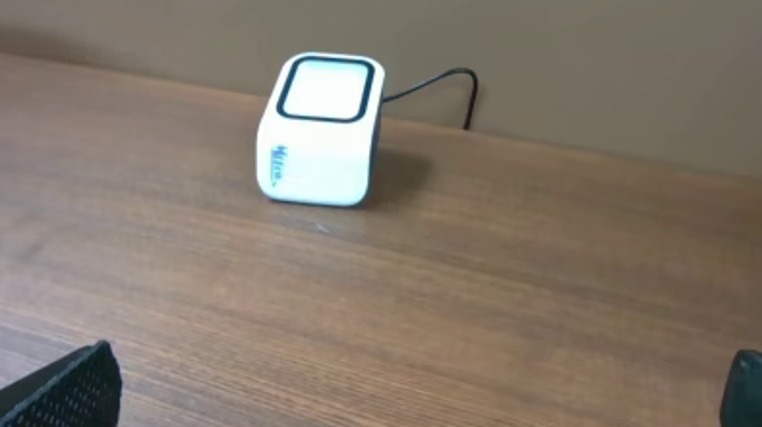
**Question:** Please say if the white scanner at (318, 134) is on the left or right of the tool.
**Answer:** left

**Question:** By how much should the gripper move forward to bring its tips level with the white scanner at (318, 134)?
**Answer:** 0.371 m

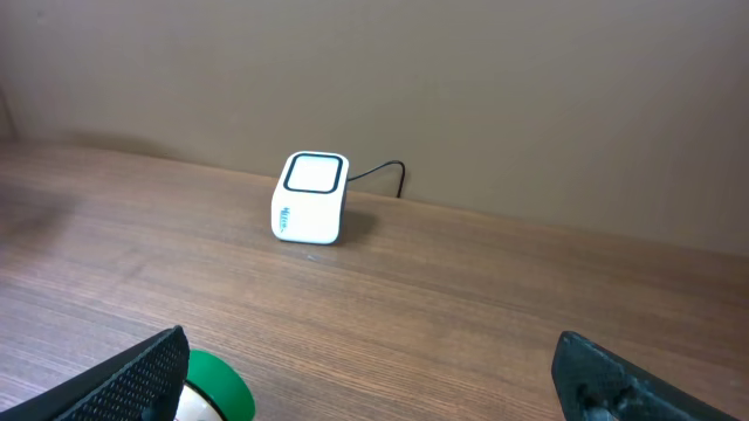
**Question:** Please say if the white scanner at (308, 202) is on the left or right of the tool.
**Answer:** left

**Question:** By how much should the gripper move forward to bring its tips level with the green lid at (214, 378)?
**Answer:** 0.093 m

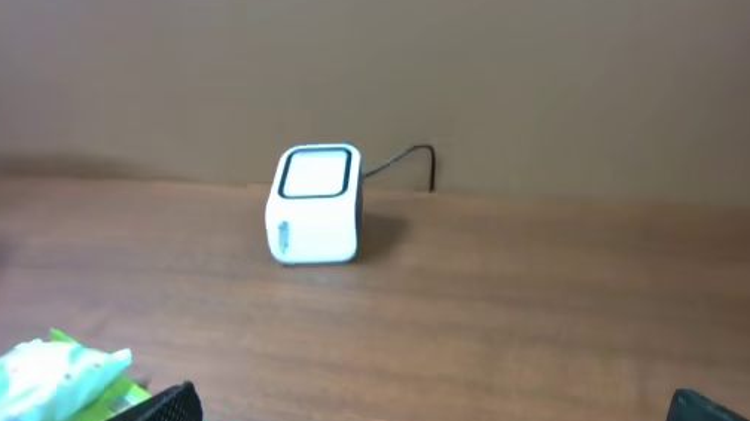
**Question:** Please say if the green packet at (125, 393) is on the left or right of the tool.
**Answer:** left

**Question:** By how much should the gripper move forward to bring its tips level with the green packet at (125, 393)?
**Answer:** 0.182 m

